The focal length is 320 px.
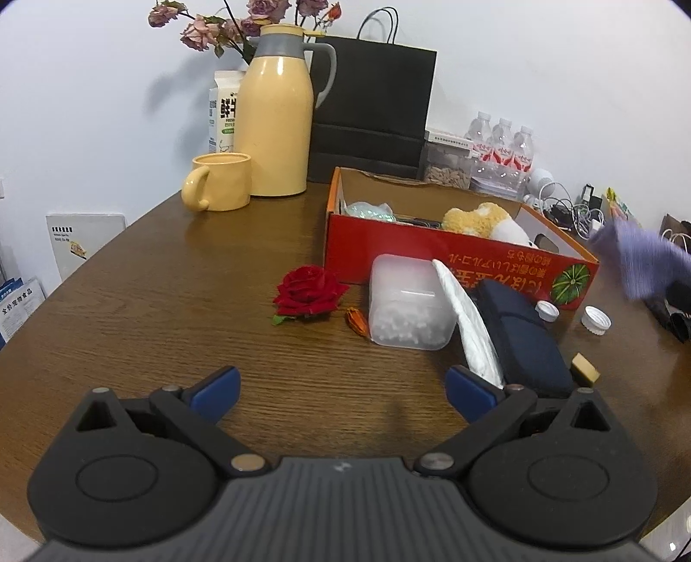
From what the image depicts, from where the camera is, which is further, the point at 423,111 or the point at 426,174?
the point at 426,174

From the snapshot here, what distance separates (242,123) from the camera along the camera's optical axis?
47.1 cm

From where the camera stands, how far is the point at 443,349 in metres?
0.252

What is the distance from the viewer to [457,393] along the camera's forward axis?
0.125m

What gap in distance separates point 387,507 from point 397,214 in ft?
1.622

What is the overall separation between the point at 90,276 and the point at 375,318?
30.8cm

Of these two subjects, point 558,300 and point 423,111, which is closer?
point 558,300

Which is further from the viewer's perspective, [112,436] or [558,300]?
[558,300]

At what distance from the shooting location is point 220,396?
0.115m

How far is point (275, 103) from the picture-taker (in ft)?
1.478

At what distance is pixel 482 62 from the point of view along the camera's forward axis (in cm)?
59.0

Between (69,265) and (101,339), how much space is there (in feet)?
3.566

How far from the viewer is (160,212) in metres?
0.440

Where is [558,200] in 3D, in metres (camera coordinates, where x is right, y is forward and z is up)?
(0.607, 0.739, 0.251)

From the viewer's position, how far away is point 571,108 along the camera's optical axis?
2.026 feet

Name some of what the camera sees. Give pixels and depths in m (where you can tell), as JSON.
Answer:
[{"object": "white cloth", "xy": [471, 324], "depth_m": 0.208}, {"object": "yellow thermos", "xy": [275, 116], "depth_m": 0.462}, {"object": "dark blue case", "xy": [522, 337], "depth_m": 0.206}, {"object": "clear plastic tub", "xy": [410, 302]}, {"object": "open red cardboard box", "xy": [453, 251], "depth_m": 0.294}, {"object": "yellow-white plush toy", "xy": [484, 221], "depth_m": 0.395}]

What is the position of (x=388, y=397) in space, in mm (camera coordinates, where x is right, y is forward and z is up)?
(30, 207, -73)

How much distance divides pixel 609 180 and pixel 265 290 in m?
1.055
